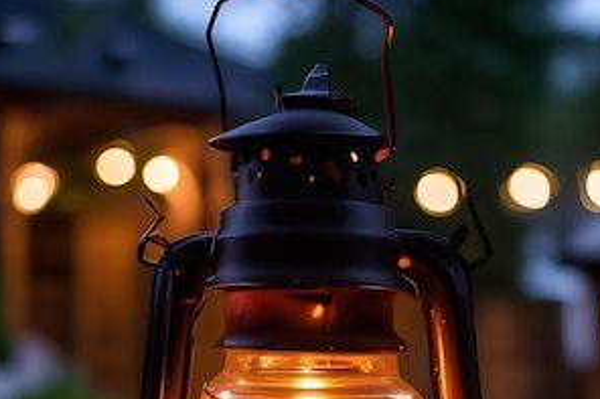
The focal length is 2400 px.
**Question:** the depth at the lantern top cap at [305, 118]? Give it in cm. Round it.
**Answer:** 87cm or so.

